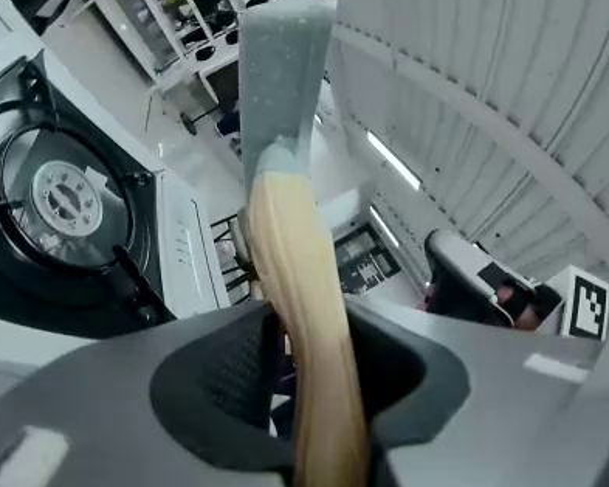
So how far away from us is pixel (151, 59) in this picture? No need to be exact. 222 cm
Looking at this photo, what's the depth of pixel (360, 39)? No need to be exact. 249 cm
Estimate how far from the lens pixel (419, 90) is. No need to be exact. 237 cm
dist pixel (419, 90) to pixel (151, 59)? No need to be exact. 370 cm
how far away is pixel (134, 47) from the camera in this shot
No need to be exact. 187 cm
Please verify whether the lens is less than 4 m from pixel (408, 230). Nope
